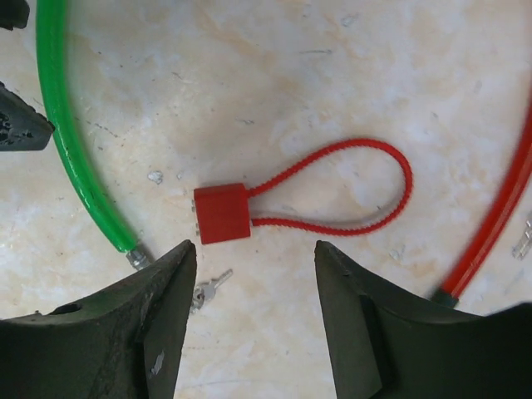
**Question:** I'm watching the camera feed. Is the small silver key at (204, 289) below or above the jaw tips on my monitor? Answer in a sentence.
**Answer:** In the camera image, the small silver key at (204, 289) is below the jaw tips.

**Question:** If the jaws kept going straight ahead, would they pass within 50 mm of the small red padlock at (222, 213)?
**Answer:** yes

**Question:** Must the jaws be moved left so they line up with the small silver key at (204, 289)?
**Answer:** yes

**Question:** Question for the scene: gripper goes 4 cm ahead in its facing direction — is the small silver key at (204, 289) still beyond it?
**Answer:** no

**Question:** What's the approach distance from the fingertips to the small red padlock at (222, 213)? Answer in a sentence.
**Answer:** The small red padlock at (222, 213) lies ahead of the gripper tips, along the gripper axis, by 3.7 cm.

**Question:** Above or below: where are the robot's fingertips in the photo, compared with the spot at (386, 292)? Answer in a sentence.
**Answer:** In the photo, the robot's fingertips are above the spot at (386, 292).

